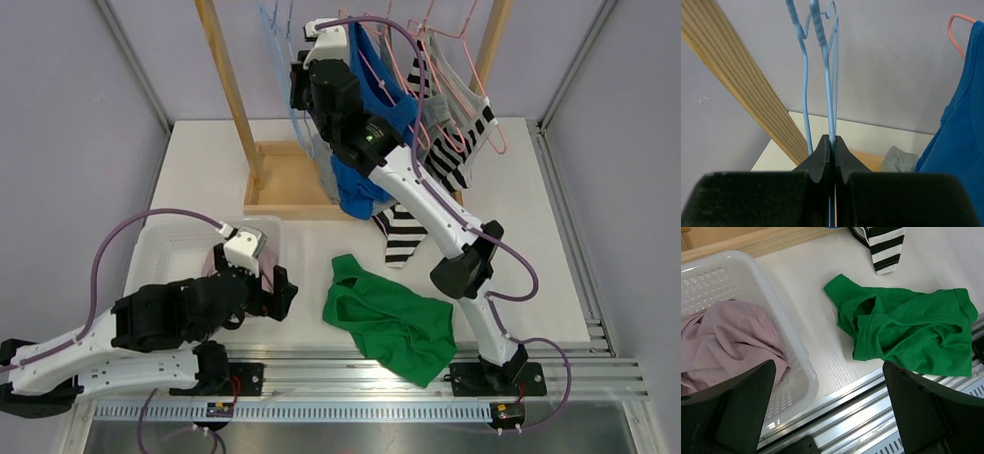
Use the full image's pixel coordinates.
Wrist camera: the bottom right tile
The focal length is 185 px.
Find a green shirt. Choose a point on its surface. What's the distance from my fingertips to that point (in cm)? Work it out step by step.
Where the fingertips would meet: at (830, 366), depth ≈ 14.9 cm
Green shirt: at (908, 335), depth ≈ 36.0 cm
Forward = object depth - fingertip depth = 36.0 - 14.9 = 21.1 cm
Right of the fingertips ≈ 14.9 cm
Down from the fingertips ≈ -3.1 cm
Straight-line distance = √(forward² + right² + down²) = √(21.1² + 14.9² + (-3.1)²) = 26.0 cm
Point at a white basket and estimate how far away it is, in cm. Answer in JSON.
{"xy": [794, 364], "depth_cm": 28.9}
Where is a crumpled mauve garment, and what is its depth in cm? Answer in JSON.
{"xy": [723, 345], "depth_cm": 24.7}
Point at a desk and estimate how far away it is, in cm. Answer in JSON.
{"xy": [823, 288], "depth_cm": 40.3}
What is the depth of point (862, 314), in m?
0.350
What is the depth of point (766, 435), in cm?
33.6
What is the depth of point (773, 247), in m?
0.387
